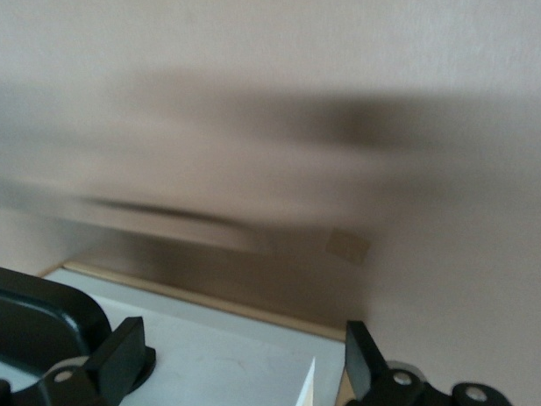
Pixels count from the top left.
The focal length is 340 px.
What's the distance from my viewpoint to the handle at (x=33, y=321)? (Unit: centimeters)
roughly 18.5 cm
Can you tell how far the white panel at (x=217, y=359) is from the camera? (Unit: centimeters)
roughly 23.6 cm
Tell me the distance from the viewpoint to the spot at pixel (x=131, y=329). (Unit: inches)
roughly 5.4 in
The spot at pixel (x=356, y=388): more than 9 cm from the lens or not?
yes
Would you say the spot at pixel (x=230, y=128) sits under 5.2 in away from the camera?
no
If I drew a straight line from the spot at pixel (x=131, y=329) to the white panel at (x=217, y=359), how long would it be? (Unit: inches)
roughly 4.6 in
